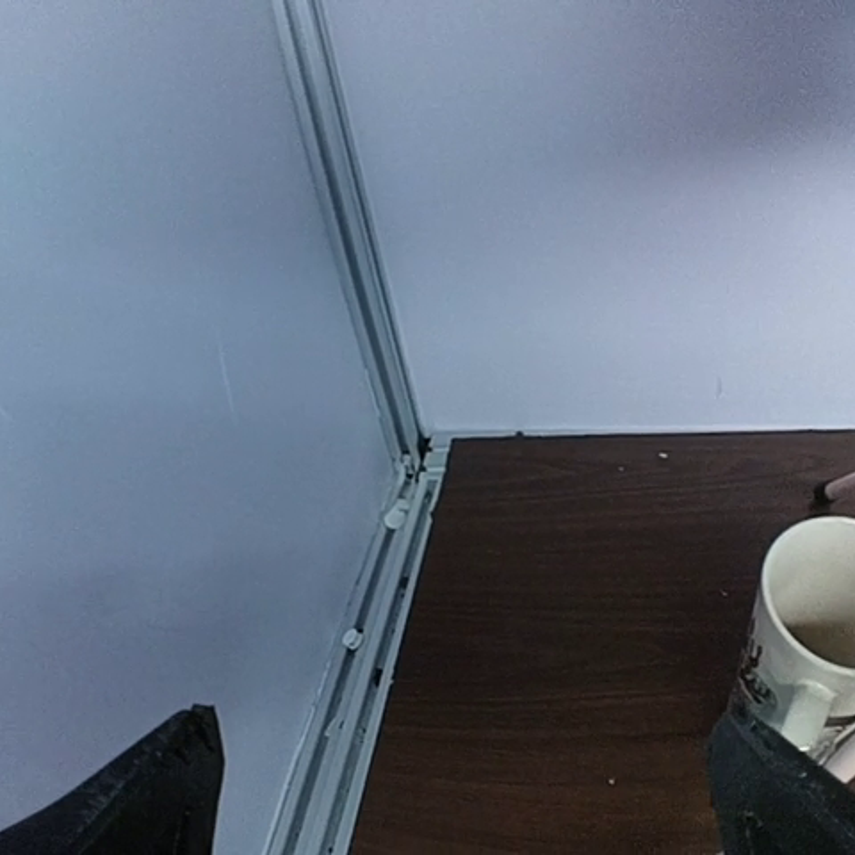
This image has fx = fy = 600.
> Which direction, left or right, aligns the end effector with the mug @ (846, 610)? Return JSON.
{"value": "right"}
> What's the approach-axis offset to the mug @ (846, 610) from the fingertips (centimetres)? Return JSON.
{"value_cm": 15.1}
